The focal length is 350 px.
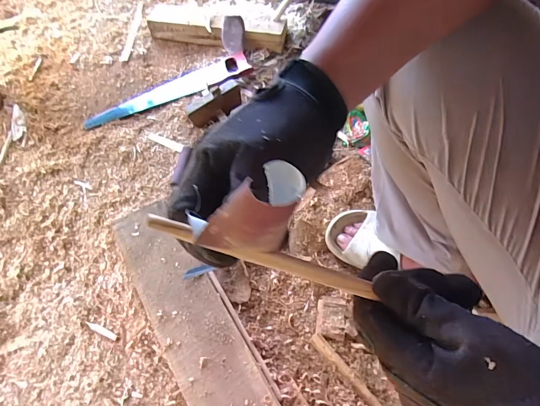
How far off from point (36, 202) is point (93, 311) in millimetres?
313

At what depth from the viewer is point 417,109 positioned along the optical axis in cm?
35.9

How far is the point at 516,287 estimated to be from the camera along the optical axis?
1.288 ft

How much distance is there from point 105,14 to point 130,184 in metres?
0.754

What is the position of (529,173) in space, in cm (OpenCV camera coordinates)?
(25.9, -2.9, 35.1)

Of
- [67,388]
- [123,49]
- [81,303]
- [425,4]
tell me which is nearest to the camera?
[425,4]

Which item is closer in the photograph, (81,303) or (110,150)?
(81,303)

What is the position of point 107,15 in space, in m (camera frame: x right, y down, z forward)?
(-0.555, -0.640, 1.204)

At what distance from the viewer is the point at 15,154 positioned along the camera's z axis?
0.877m

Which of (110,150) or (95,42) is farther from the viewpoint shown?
(95,42)

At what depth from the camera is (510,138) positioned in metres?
0.346

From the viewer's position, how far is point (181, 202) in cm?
24.2

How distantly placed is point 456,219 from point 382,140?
13.0 cm

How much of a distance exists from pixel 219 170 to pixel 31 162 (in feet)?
2.741

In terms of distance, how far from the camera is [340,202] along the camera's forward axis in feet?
2.476

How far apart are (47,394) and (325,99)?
28.22 inches

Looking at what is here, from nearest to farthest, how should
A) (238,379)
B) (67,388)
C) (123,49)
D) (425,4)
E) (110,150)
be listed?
(425,4)
(238,379)
(67,388)
(110,150)
(123,49)

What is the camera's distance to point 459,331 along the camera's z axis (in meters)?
0.216

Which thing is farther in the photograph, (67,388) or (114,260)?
(114,260)

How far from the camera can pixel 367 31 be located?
0.957 ft

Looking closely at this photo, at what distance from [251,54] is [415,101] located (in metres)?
0.774

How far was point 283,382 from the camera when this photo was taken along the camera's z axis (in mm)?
594

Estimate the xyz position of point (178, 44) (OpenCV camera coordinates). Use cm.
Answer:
(-28.1, -48.5, 107.8)
